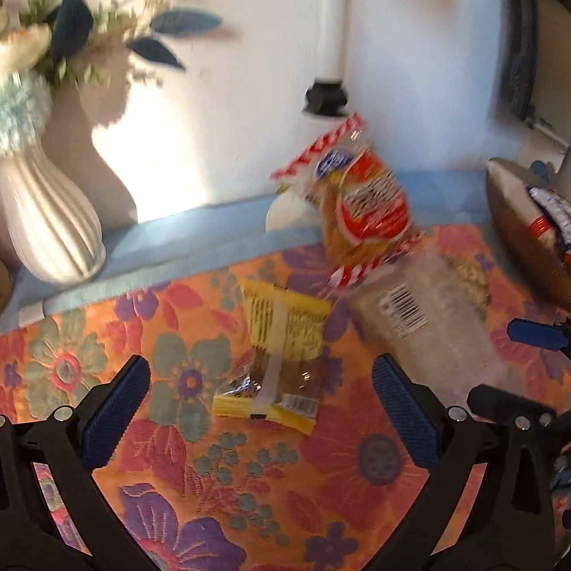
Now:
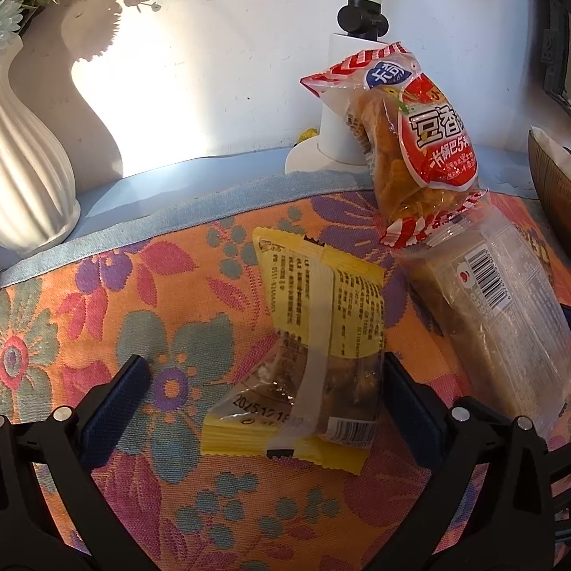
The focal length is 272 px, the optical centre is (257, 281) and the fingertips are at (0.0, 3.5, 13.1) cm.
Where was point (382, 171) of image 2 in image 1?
[328, 235]
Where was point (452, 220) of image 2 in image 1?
[389, 261]
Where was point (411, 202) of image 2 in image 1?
[350, 255]
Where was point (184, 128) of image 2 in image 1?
[186, 184]
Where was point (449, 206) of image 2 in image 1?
[384, 252]
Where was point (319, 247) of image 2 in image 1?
[281, 292]
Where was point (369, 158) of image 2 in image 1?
[321, 222]
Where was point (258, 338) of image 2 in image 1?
[245, 349]
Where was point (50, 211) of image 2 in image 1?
[85, 255]
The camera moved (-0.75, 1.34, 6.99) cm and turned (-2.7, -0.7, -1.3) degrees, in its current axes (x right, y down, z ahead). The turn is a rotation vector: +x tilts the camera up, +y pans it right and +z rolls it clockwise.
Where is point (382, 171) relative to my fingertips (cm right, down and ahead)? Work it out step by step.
In image 1: (328, 235)
Lens distortion: too large to triangulate
Estimated depth ≈ 11.3 cm
Right of the camera ≈ 6.0 cm
Down from the camera ≈ -5.3 cm
Offset = (right, down, depth) − fingertips = (6.0, -5.3, 11.3) − (0.0, 3.5, 13.1) = (6.0, -8.8, -1.8) cm
Between the fingers? no
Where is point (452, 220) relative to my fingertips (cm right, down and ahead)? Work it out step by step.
In image 1: (389, 261)
Lens distortion: too large to triangulate
Estimated depth ≈ 12.3 cm
Right of the camera ≈ 11.1 cm
Down from the camera ≈ -3.5 cm
Offset = (right, down, depth) − fingertips = (11.1, -3.5, 12.3) − (0.0, 3.5, 13.1) = (11.1, -7.0, -0.8) cm
Between the fingers? no
